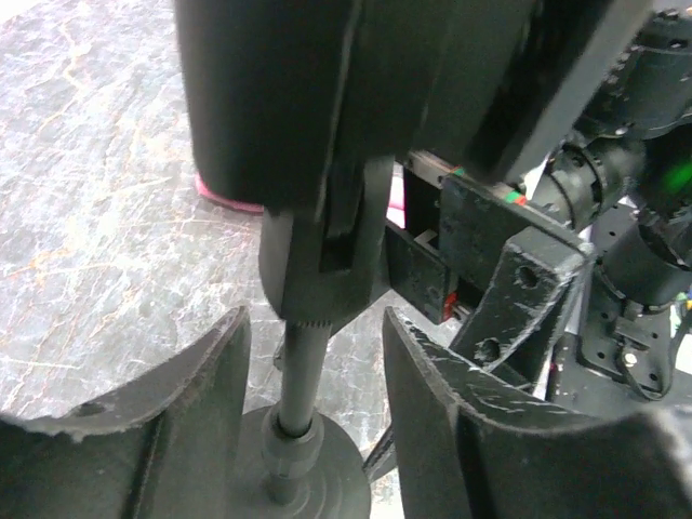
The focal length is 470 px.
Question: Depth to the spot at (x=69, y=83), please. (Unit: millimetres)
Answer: I'd estimate 495 mm.

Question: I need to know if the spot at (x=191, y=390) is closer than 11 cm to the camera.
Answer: yes

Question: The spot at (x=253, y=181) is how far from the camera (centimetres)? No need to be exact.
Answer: It's 7 cm away.

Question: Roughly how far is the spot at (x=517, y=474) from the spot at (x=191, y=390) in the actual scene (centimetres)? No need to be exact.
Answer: roughly 6 cm

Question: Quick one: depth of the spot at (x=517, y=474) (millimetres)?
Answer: The depth is 52 mm.

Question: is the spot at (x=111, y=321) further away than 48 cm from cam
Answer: no

